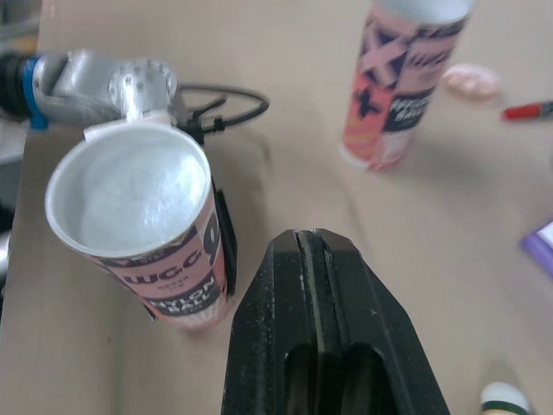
1. Depth reading at the point at (x=408, y=92), in millimetres? A rough figure will do.
251 millimeters
2. Quick one: depth of the point at (x=178, y=388), in millimetres? A rough figure will do.
227 millimeters
3. Give me the range from the camera to the point at (x=202, y=359). Measure in millimetres. A rough figure will do.
237 millimeters
4. For the point at (x=28, y=135) and the point at (x=274, y=285), whose distance to the camera is larger?
the point at (x=28, y=135)
5. what is distance of the point at (x=403, y=162) to the camera
Measure in millimetres. A rough figure will do.
339 millimeters
6. For this image, determine the depth of the point at (x=76, y=150). Measure in millimetres. A rough figure will do.
150 millimeters
